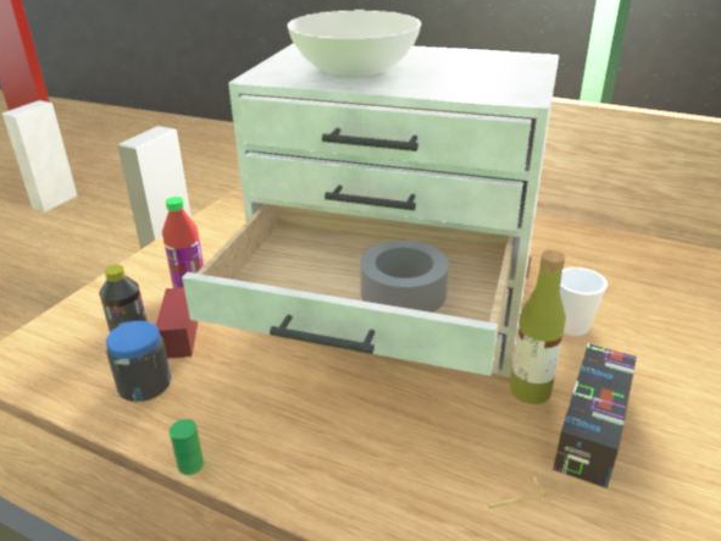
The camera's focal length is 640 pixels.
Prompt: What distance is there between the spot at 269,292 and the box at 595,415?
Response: 43.5 centimetres

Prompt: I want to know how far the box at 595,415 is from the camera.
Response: 80.6 centimetres

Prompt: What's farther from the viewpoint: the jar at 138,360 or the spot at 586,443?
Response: the jar at 138,360

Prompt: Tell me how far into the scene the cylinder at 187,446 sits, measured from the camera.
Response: 79.7 centimetres

